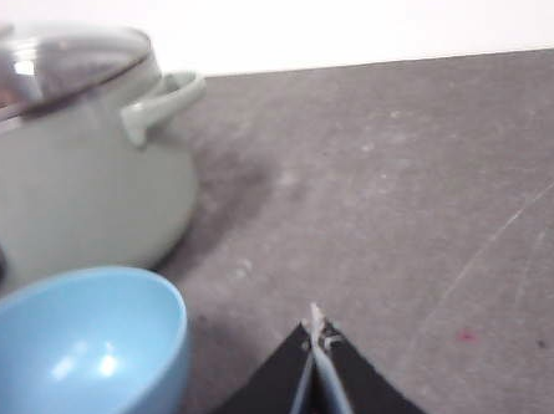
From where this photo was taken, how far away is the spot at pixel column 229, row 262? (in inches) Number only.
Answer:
15.8
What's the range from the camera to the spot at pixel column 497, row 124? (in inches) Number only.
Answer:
20.2
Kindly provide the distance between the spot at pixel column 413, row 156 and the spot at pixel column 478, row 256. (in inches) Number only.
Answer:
6.4
